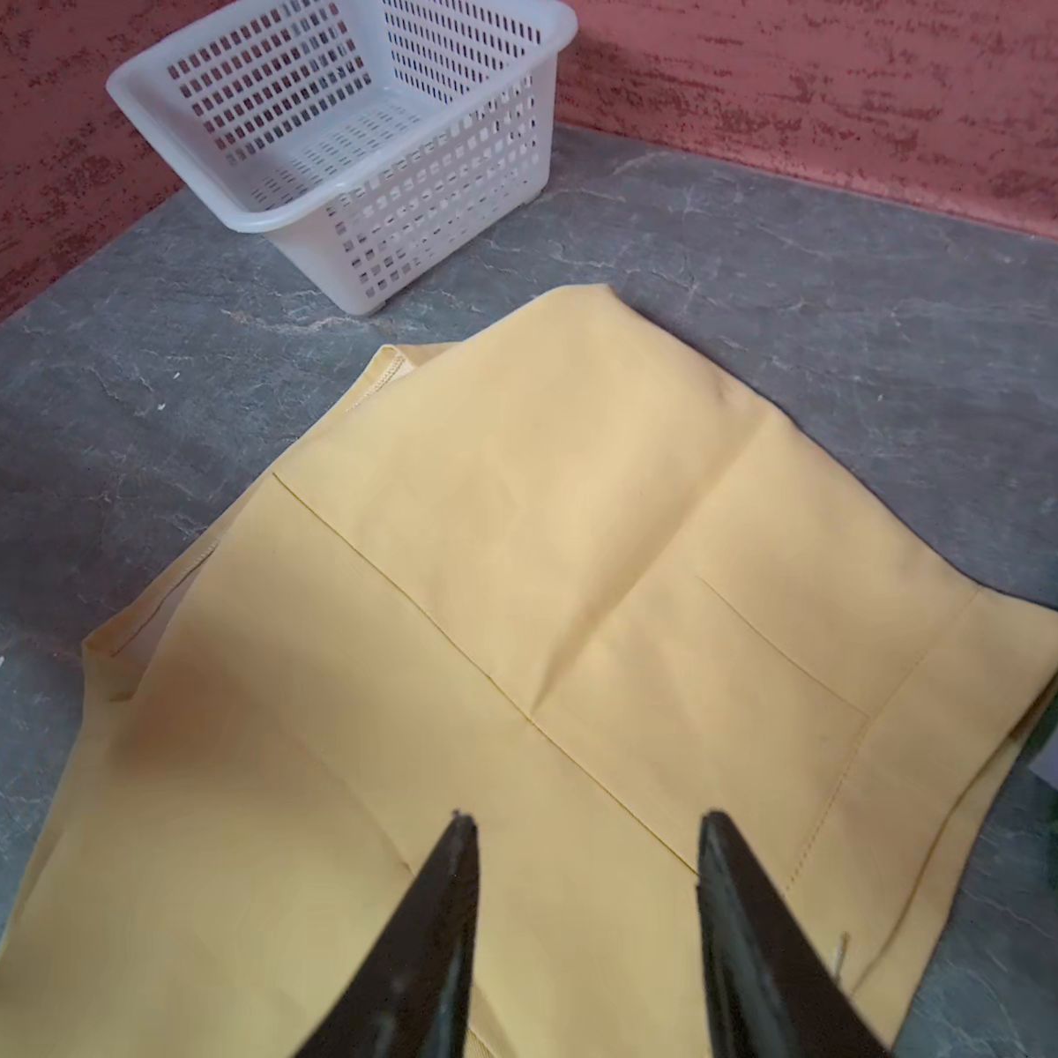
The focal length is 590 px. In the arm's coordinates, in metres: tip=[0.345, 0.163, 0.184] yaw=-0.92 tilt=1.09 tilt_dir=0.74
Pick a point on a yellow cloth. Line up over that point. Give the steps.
Yellow cloth: at (556, 604)
Going straight down, the gripper lands at: (654, 923)
Gap right in the image ≈ -0.039 m
Gap up in the image ≈ 0.124 m
Image right, in the arm's axes = (cos(yaw), sin(yaw)) = (cos(-0.92), sin(-0.92)) = (0.606, -0.796)
Image up, in the arm's axes = (-sin(yaw), cos(yaw)) = (0.796, 0.606)
Move = gap right × image right + gap up × image up = -0.039 × (0.606, -0.796) + 0.124 × (0.796, 0.606) = (0.075, 0.106) m
Target = tip + move = (0.345, 0.163) + (0.075, 0.106) = (0.420, 0.269) m
Length of the move = √(0.075² + 0.106²) = 0.130 m
Lined up before moving (within 0.02 m)? 0.130 ≥ 0.02, so no
